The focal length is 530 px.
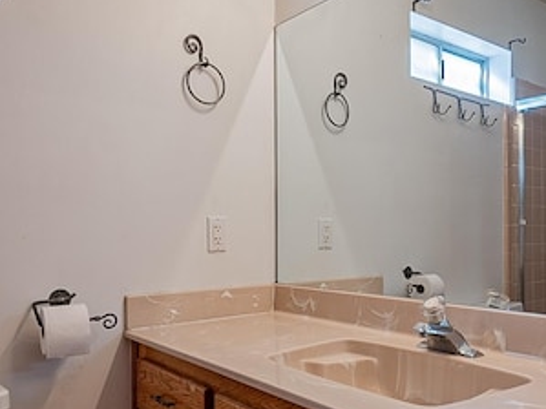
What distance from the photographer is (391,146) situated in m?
1.76

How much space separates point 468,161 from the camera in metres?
1.53

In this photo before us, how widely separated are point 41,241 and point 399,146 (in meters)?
1.12

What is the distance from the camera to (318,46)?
6.36 ft

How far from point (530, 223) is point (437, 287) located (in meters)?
0.31

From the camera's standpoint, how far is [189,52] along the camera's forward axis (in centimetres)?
178

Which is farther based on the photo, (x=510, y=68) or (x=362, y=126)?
(x=362, y=126)

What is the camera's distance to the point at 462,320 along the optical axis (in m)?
1.35

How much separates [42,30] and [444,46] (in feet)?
3.75

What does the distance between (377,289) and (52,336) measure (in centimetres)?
95

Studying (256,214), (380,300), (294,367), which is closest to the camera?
(294,367)

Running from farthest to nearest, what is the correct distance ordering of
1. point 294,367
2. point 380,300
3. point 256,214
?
1. point 256,214
2. point 380,300
3. point 294,367

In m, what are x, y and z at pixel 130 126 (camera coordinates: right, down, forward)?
(-0.43, -0.23, 1.64)

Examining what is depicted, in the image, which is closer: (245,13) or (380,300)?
(380,300)

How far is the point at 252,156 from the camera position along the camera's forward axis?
1.91m

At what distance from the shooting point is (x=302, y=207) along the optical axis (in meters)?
1.93

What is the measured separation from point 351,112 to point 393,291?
2.12ft

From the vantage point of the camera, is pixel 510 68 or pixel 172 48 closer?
pixel 510 68

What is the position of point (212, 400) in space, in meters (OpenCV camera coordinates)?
(-0.14, 0.46, 1.22)

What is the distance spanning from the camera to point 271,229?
1945 mm

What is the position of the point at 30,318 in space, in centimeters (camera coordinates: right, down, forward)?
(-65, 31, 143)

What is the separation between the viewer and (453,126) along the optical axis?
1579mm

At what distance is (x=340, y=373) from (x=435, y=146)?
74 centimetres
